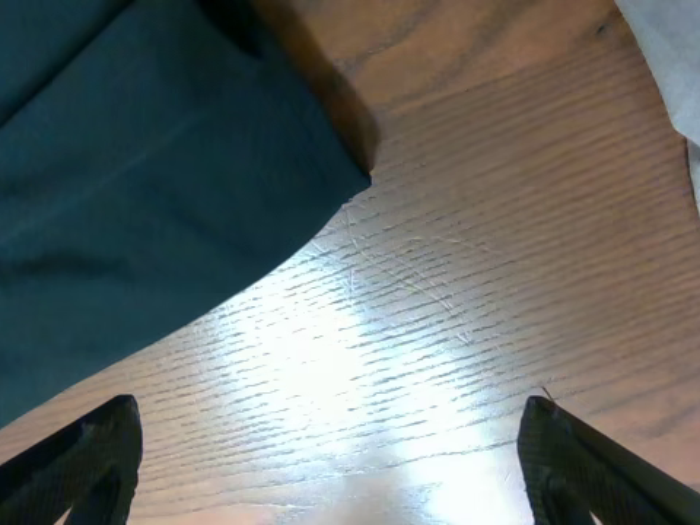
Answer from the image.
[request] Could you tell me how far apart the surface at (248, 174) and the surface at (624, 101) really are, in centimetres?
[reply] 13.7 centimetres
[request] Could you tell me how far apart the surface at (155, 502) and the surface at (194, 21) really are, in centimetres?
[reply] 24.6 centimetres
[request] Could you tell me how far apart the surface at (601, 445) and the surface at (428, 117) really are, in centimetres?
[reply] 12.5 centimetres
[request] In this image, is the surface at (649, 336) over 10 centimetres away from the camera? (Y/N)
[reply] Y
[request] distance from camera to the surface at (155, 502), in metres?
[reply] 0.259 metres
